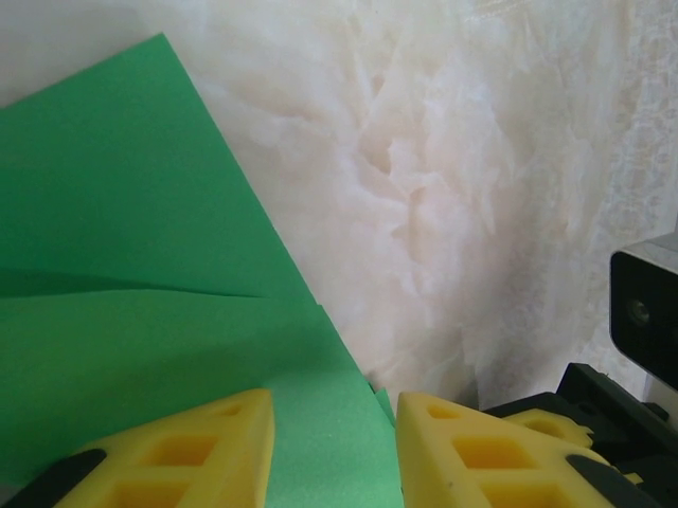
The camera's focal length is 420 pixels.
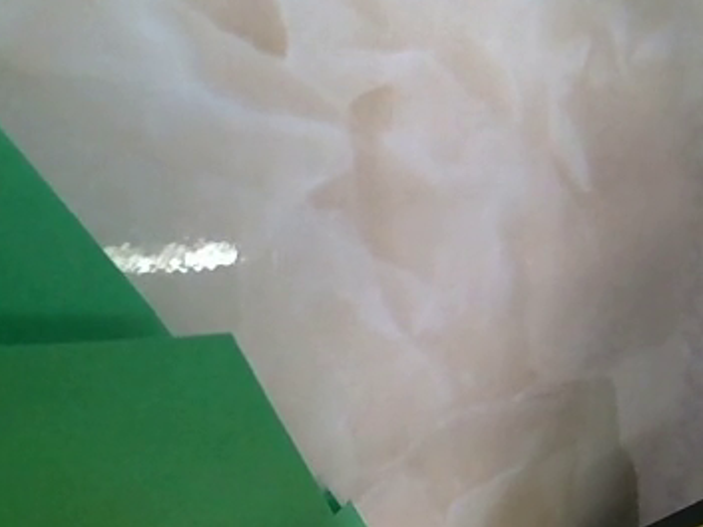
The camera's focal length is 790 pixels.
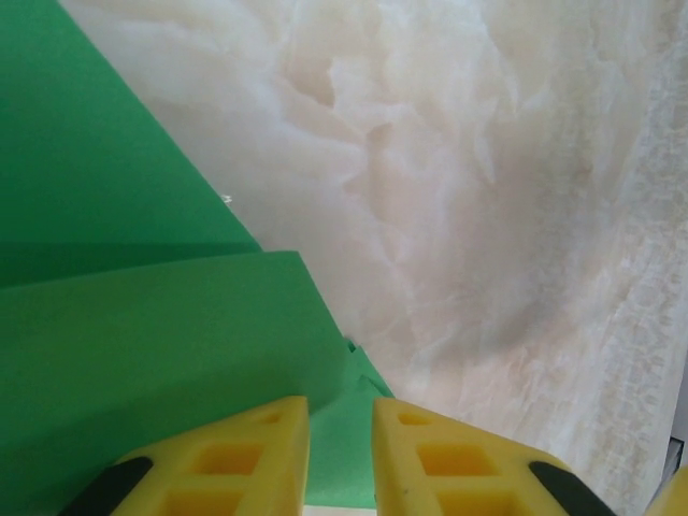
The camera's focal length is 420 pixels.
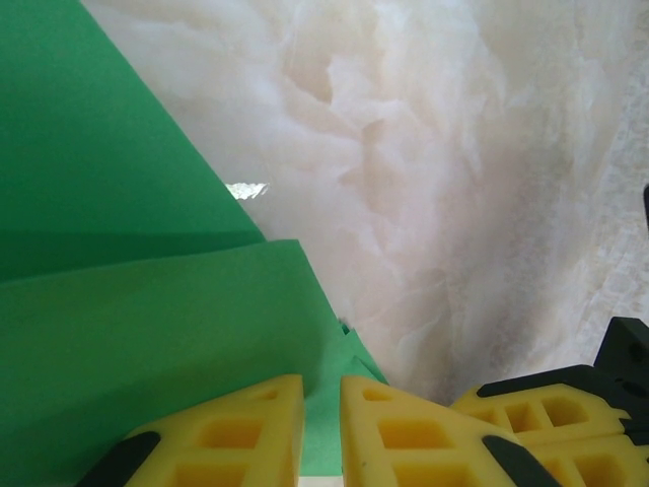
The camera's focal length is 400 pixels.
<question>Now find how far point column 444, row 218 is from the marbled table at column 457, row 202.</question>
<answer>8 millimetres</answer>
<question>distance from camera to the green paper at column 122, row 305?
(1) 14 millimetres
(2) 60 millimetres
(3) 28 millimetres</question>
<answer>2</answer>
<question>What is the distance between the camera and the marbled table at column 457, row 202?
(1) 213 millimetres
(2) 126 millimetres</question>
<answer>2</answer>
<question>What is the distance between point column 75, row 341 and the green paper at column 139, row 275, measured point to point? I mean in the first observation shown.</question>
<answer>14 millimetres</answer>
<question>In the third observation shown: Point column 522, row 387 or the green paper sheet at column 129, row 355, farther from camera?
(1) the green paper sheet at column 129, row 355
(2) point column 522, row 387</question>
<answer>2</answer>
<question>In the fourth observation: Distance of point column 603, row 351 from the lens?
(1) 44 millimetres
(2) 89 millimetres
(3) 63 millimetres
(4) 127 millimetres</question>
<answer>4</answer>
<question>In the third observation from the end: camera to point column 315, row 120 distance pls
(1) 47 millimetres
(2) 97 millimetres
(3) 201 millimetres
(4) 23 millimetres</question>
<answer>2</answer>
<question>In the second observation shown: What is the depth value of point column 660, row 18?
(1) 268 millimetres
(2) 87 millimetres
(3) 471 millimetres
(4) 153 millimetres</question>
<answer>4</answer>
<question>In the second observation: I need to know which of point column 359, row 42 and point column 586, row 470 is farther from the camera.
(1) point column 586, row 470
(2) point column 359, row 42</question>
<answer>1</answer>
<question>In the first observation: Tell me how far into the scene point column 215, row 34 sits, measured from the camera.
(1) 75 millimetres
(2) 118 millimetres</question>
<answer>1</answer>
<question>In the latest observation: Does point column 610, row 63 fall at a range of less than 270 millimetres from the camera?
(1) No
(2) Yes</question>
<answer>2</answer>
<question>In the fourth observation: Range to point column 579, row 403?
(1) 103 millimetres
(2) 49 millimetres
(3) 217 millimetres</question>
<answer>1</answer>
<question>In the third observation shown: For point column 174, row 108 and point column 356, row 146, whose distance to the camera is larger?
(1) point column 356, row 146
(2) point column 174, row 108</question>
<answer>1</answer>
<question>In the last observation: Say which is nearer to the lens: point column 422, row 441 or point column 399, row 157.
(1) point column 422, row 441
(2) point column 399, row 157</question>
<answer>1</answer>
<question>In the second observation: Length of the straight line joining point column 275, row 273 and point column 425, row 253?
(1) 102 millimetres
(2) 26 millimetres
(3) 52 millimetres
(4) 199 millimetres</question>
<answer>2</answer>
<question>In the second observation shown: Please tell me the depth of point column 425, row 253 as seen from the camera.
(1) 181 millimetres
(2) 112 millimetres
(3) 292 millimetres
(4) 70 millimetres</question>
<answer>2</answer>
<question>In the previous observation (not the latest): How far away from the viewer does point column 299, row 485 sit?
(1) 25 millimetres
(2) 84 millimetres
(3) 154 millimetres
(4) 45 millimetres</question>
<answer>2</answer>
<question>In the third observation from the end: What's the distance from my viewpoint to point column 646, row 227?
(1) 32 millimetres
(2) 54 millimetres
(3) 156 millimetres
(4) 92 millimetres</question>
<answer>3</answer>
